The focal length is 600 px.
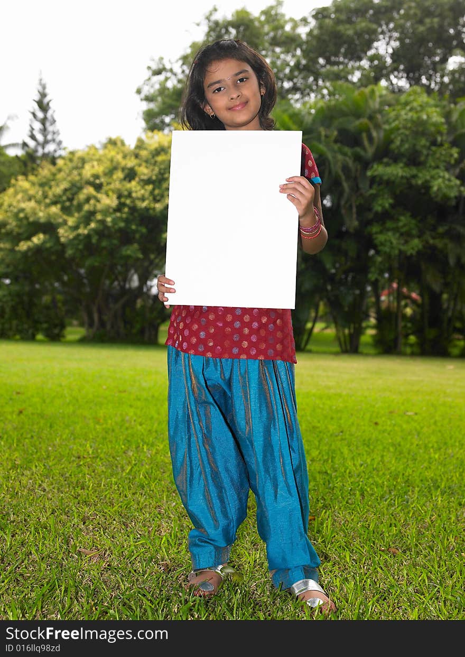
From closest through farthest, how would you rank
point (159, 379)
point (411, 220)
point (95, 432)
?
point (95, 432), point (159, 379), point (411, 220)

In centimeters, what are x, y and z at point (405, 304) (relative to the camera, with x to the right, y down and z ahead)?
(410, -56, 1424)

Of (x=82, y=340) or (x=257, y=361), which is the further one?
(x=82, y=340)

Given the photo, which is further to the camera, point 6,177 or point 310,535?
point 6,177

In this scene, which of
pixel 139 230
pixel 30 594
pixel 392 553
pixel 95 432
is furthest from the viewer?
pixel 139 230

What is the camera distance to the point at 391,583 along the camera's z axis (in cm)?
189

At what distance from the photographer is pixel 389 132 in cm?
1192

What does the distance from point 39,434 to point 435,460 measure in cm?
252

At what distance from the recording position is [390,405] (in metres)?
5.77

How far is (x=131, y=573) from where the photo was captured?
1.96 m

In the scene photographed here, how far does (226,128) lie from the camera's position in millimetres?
1988

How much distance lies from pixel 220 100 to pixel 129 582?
5.07 feet

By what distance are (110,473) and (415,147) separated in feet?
34.1

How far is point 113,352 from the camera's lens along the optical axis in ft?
38.9

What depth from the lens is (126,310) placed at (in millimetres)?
16734

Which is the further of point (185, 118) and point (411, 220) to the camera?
point (411, 220)

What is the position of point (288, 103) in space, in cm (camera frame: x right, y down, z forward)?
(120, -484, 1295)

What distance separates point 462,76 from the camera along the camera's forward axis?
14742 mm

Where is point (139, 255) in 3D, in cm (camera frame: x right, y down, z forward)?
(-213, -168, 1377)

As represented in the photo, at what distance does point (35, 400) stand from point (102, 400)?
593 mm

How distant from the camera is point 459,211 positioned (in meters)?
12.7

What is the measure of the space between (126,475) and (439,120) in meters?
10.3

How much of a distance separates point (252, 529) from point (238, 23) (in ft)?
51.7
